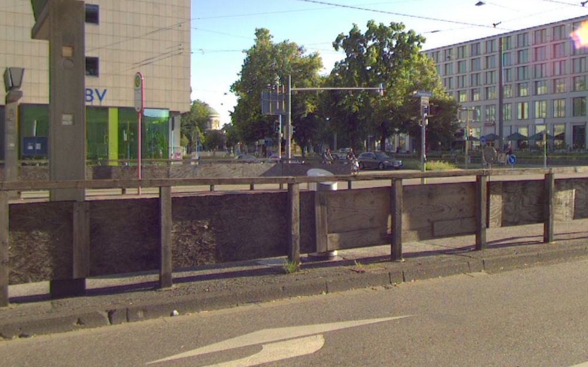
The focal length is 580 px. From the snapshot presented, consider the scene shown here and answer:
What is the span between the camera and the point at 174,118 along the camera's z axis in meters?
41.1

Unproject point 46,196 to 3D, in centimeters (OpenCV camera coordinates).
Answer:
(-224, 11, 531)

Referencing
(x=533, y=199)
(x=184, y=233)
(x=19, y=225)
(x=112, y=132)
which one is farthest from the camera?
(x=112, y=132)

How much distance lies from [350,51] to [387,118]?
28.8 feet

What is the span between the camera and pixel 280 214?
638cm

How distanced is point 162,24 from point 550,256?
3648 centimetres

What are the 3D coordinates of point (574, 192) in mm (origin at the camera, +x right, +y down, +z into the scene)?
(4376, 139, 8925)

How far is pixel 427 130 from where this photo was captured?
61.9m

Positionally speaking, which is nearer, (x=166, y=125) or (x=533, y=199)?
(x=533, y=199)

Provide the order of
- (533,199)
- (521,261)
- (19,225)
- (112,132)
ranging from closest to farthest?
(19,225) → (521,261) → (533,199) → (112,132)

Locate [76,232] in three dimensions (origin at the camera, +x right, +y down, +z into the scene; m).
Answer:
(-1.97, 0.42, 5.35)

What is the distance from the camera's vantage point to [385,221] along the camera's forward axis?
7083 millimetres

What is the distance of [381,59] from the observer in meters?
68.5

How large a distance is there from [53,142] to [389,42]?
65075 millimetres

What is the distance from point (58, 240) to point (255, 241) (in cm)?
195

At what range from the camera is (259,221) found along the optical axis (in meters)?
6.27

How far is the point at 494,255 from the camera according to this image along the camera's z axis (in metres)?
7.22

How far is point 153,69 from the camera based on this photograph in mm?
39865

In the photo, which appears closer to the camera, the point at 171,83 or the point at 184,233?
the point at 184,233

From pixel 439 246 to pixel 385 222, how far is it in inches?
49.7

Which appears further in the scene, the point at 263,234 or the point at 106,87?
the point at 106,87

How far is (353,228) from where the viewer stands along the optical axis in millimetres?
6859

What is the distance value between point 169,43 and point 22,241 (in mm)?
37002
